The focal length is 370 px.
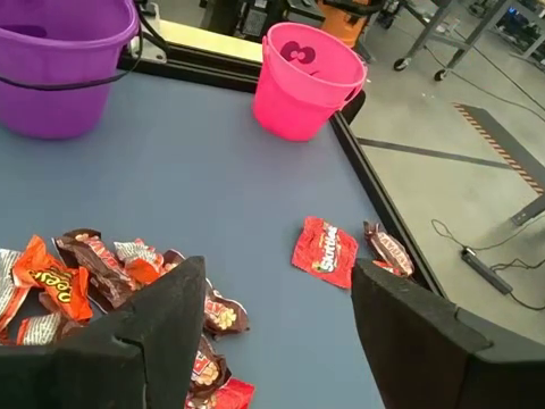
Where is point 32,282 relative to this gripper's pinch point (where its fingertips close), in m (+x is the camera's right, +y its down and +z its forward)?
(-0.176, 0.037, 0.141)

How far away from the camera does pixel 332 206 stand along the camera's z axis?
496 mm

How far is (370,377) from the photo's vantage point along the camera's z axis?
353mm

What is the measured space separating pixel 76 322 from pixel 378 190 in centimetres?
42.1

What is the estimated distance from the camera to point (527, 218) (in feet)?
7.917

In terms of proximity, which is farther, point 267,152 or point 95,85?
point 267,152

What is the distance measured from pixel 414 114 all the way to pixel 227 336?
3.045m

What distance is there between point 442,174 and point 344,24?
136.6cm

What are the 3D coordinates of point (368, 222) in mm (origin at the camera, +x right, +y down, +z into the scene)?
(128, 24, 506)

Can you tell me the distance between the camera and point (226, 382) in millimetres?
282

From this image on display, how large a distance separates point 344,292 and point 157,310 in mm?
363

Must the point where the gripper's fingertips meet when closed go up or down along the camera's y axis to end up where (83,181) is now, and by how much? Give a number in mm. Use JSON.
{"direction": "up", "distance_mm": 43}

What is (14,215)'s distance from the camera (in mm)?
308

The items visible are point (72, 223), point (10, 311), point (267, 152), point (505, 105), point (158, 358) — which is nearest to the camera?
point (158, 358)

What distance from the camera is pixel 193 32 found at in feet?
2.106

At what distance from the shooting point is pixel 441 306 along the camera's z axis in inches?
3.00

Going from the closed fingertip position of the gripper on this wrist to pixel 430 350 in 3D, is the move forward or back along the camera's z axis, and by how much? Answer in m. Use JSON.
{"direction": "back", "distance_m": 0.039}

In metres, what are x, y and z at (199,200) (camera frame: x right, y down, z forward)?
(-0.083, -0.005, 0.409)

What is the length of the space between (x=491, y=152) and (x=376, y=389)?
3.259 metres

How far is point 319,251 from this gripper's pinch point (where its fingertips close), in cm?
31.7

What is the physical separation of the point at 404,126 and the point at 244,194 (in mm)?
2600

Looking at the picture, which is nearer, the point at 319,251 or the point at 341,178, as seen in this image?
the point at 319,251

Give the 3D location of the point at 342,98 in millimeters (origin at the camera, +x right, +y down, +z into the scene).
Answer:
(92, -141, 495)

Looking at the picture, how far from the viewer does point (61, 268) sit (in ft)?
0.889

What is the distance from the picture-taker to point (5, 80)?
0.952 feet

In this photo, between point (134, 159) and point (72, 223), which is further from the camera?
point (134, 159)

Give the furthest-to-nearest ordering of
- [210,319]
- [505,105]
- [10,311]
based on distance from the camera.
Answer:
[505,105], [210,319], [10,311]
